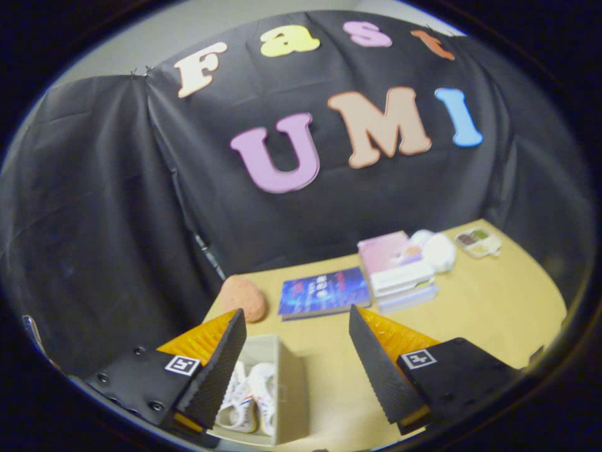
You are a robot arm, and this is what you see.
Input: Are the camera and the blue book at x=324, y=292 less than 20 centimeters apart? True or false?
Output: false
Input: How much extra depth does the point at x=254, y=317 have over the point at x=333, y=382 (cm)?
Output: 22.4 centimeters
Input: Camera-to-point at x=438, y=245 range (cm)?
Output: 48.0 centimeters
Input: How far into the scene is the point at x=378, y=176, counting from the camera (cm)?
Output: 71.1 centimeters
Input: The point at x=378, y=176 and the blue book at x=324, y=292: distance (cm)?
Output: 50.5 centimeters
